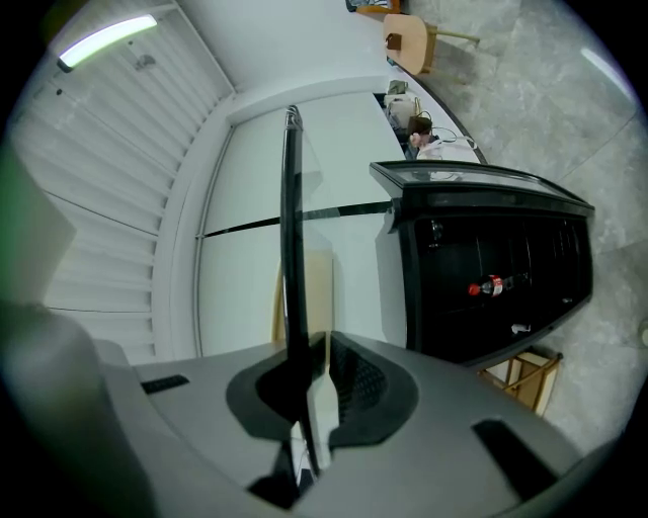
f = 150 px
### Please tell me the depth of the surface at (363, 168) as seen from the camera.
111.7 centimetres

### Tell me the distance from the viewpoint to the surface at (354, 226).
108.2 centimetres

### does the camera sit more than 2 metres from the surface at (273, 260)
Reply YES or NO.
NO

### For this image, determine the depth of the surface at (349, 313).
97.5 centimetres

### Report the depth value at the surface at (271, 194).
123.1 centimetres

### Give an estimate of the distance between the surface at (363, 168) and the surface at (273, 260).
102.3 centimetres

